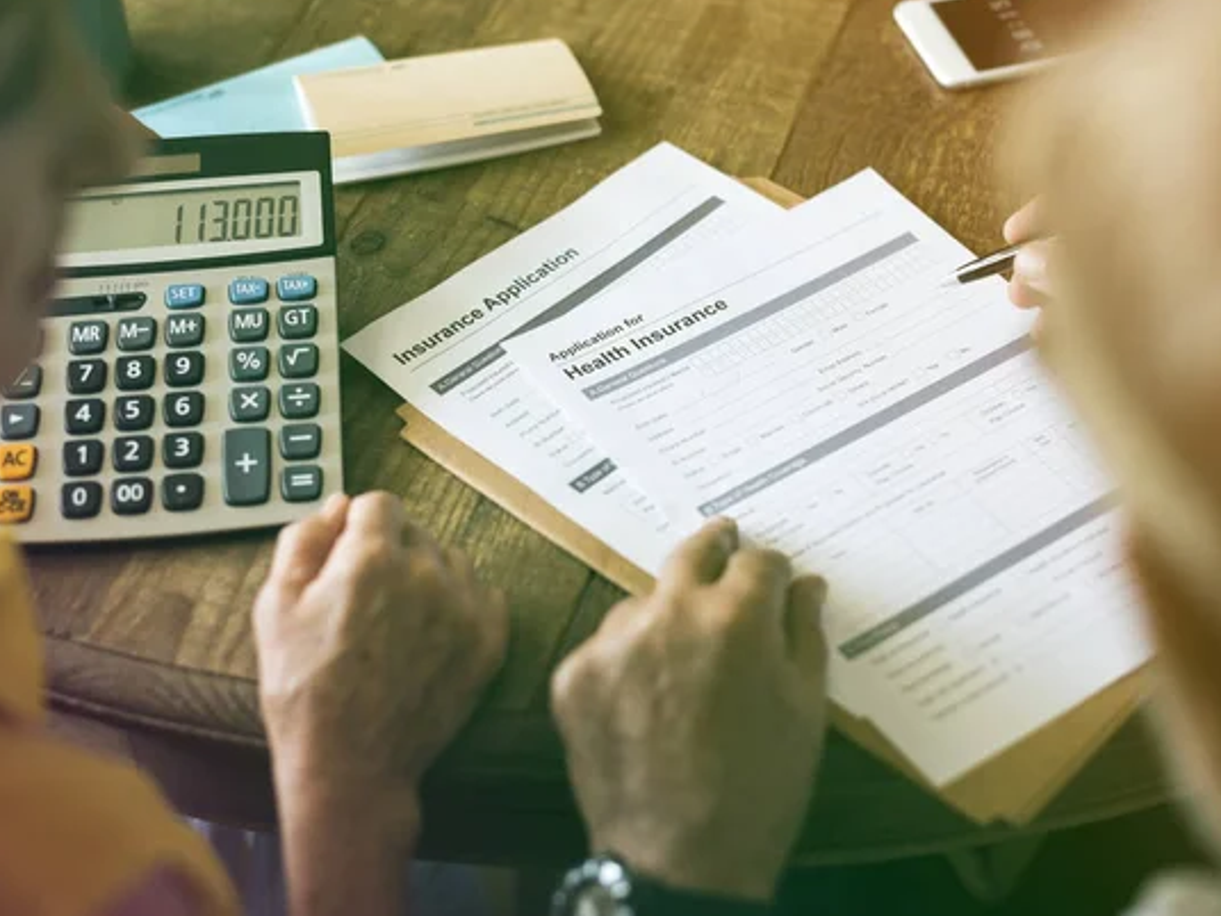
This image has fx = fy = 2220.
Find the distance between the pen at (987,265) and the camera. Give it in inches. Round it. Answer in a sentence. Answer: The pen at (987,265) has a depth from the camera of 33 inches.
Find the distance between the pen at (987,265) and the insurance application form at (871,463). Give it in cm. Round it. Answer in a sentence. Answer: The 3D distance between the pen at (987,265) and the insurance application form at (871,463) comes to 11 centimeters.
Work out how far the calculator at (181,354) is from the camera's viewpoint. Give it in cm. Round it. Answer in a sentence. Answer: In this image, the depth of the calculator at (181,354) is roughly 80 centimeters.
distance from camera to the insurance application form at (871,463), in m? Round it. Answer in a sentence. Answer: The distance between the lens and the insurance application form at (871,463) is 0.78 meters.
